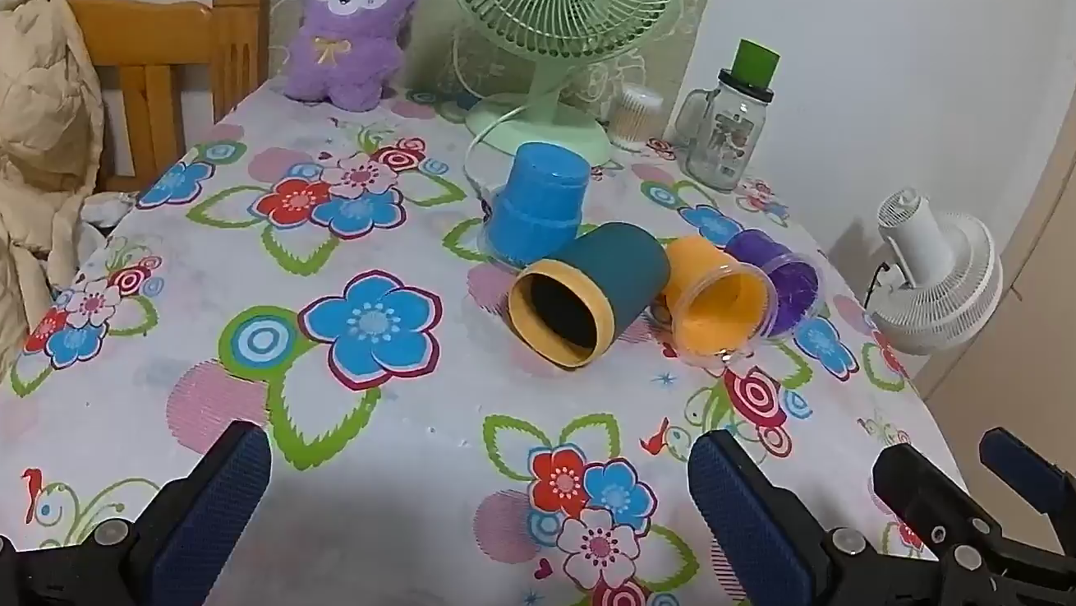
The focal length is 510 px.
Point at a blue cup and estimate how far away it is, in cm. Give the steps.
Position in the image: (540, 201)
Endpoints: (496, 195), (581, 217)
Span in pixels = sqrt((581 - 496)**2 + (217 - 195)**2) = 88 px
True span ~ 6.1 cm
Distance from the camera = focal length * true span / span in pixels = 510 * 6.1 / 88 = 35.4 cm
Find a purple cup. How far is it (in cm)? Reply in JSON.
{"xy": [796, 279], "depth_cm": 35.1}
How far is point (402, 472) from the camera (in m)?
0.23
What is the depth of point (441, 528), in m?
0.21
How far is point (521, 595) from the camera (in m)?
0.19
